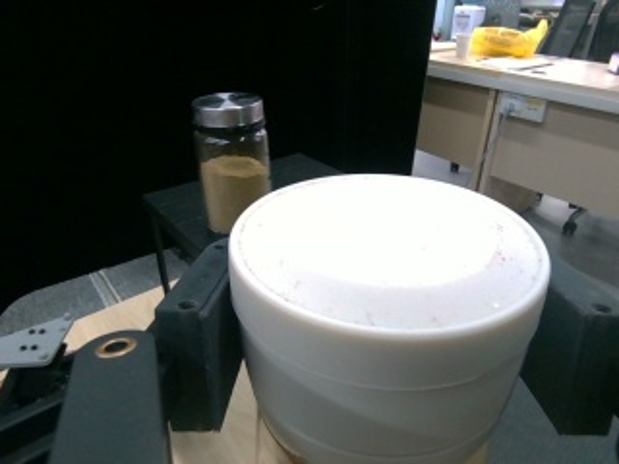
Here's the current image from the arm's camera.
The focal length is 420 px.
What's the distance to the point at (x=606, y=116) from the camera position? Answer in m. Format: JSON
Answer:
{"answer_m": 1.40}
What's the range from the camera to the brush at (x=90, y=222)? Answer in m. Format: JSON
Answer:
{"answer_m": null}
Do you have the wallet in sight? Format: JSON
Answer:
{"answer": false}
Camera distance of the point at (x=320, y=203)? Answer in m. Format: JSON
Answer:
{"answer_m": 0.09}
